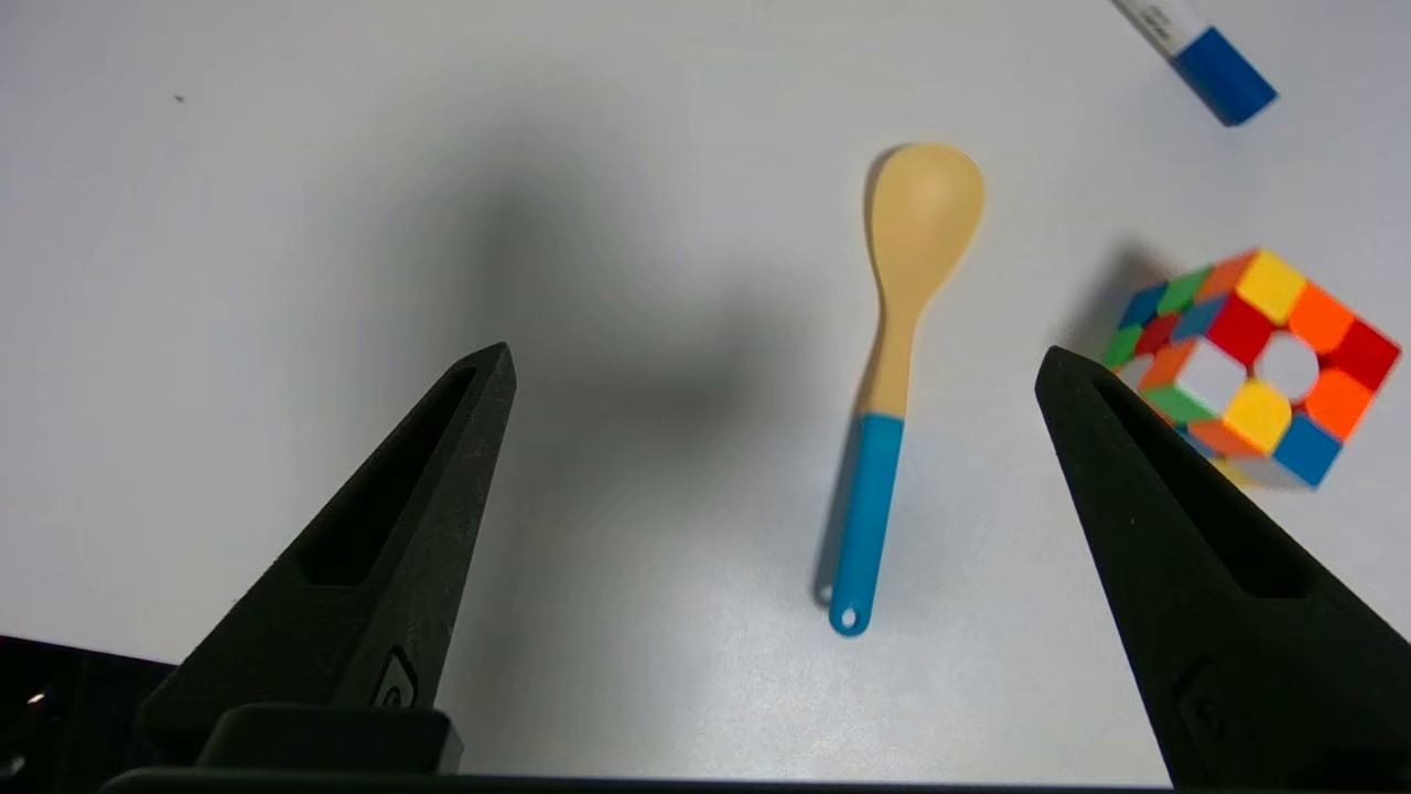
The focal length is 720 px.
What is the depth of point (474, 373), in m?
0.106
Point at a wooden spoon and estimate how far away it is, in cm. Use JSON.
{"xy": [904, 332], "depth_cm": 26.2}
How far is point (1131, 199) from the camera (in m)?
0.278
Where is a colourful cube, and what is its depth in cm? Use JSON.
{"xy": [1252, 365], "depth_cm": 21.7}
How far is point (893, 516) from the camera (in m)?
0.264
